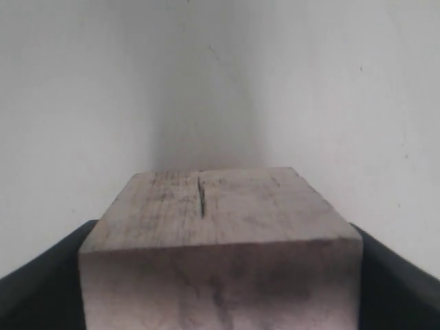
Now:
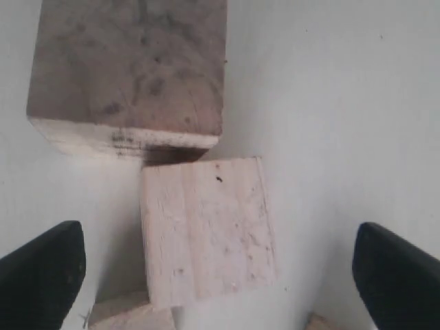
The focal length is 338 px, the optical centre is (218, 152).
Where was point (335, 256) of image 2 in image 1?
out of view
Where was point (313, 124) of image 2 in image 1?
out of view
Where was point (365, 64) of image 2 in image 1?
out of view
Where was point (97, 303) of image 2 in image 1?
out of view
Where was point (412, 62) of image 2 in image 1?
out of view
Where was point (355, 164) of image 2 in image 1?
out of view
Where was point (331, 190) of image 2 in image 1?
out of view
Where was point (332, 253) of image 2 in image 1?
out of view
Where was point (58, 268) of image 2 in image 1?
on the gripper
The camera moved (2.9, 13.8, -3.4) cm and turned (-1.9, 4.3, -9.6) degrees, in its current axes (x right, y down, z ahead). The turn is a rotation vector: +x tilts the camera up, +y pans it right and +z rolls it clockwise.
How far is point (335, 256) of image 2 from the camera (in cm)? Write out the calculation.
Same point in image 1: out of view, so can't triangulate
Estimated depth ≈ 23.6 cm
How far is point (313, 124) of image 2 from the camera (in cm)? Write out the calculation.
Same point in image 1: out of view, so can't triangulate
Estimated depth ≈ 25.1 cm
